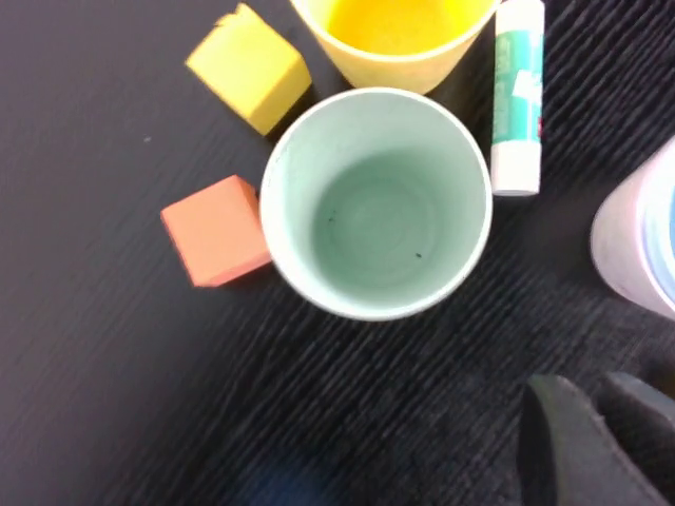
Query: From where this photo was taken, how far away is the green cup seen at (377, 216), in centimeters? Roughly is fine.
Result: 28
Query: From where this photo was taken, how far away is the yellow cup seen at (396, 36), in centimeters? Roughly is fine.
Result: 30
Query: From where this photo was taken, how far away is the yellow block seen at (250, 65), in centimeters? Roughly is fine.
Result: 27
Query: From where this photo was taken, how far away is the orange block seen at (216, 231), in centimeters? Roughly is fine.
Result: 27
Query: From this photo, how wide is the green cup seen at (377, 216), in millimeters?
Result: 72
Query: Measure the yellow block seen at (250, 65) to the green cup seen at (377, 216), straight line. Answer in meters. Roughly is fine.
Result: 0.08
